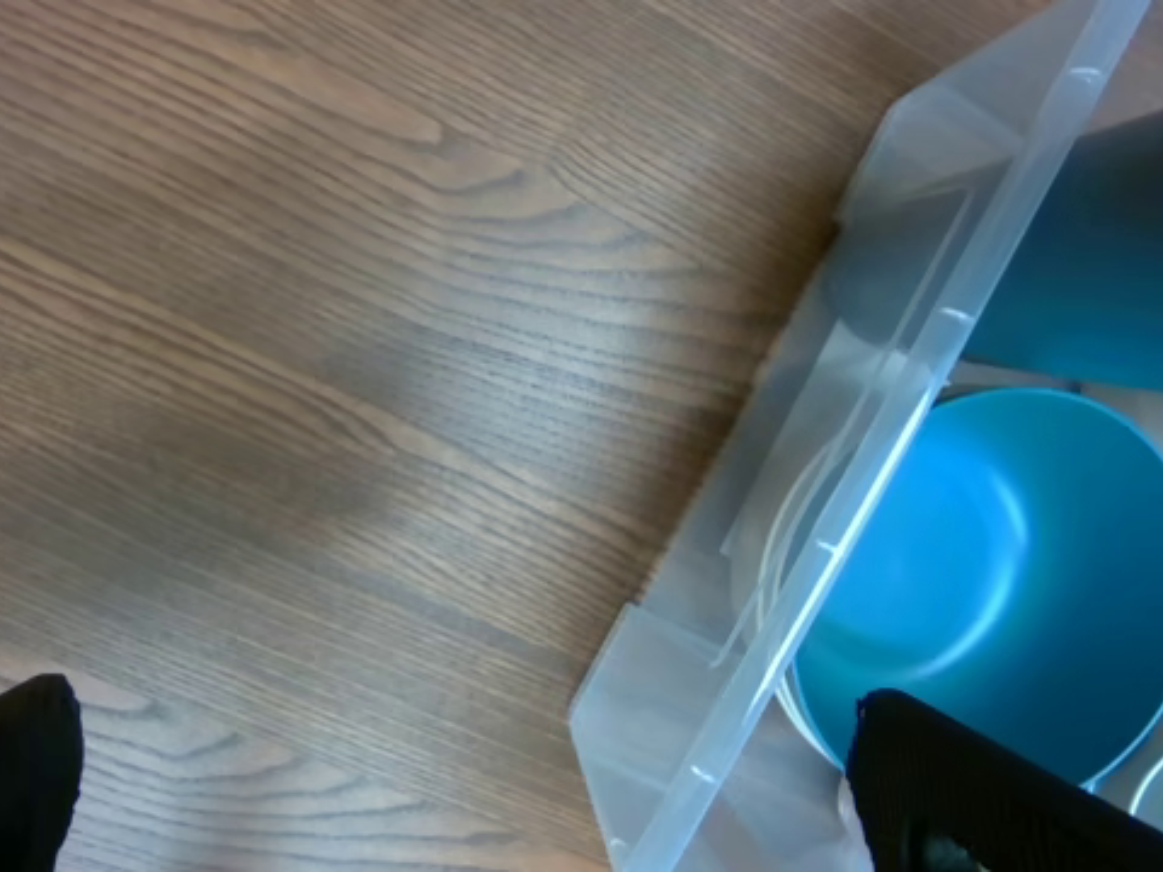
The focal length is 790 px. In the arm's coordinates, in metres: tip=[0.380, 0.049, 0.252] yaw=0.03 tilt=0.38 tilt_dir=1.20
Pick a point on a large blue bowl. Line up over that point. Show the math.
Large blue bowl: at (1011, 609)
Going straight down, the gripper lands at: (379, 452)
Offset right in the picture ≈ 0.287 m
Offset up in the picture ≈ -0.070 m
Picture right, in the arm's axes = (cos(yaw), sin(yaw)) = (cos(0.03), sin(0.03)) = (1.000, 0.030)
Picture up, in the arm's axes = (-sin(yaw), cos(yaw)) = (-0.030, 1.000)
Move = offset right × picture right + offset up × picture up = 0.287 × (1.000, 0.030) + (-0.070) × (-0.030, 1.000) = (0.289, -0.061) m
New position = tip + move = (0.380, 0.049) + (0.289, -0.061) = (0.669, -0.012) m
Length of the move = √(0.289² + (-0.061)²) = 0.295 m
Lined up before the move (within 0.02 m)? 0.295 ≥ 0.02, so no
